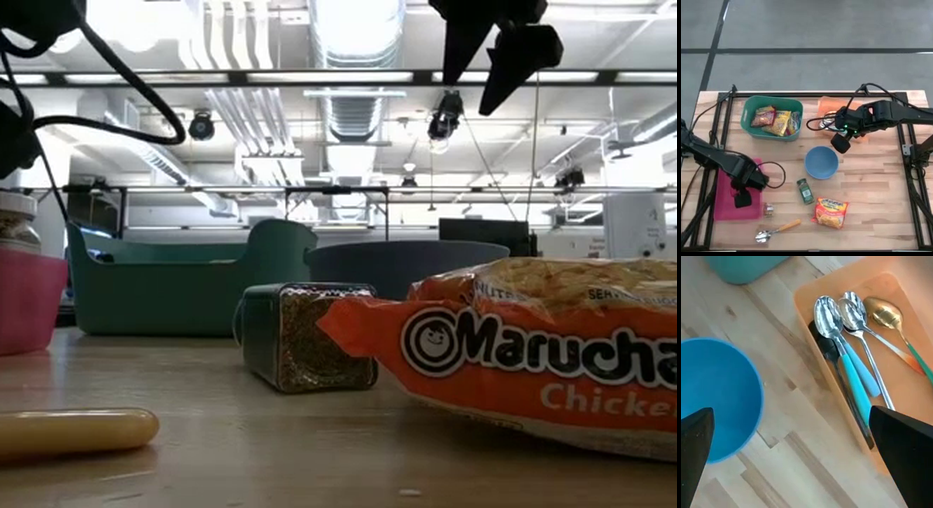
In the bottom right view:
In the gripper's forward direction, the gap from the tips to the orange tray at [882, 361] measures 0.231 m.
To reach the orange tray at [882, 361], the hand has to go right.
